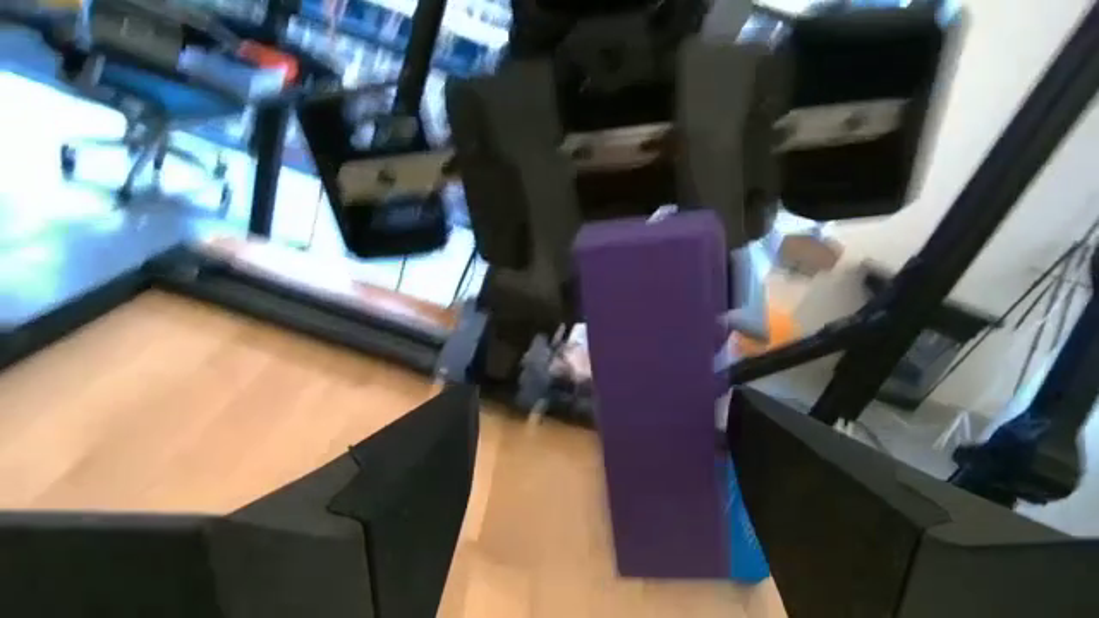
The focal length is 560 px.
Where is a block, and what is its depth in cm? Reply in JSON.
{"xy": [656, 395], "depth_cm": 10.5}
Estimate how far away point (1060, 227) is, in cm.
295.6
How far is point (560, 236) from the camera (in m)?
0.160
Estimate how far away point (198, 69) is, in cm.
156.8
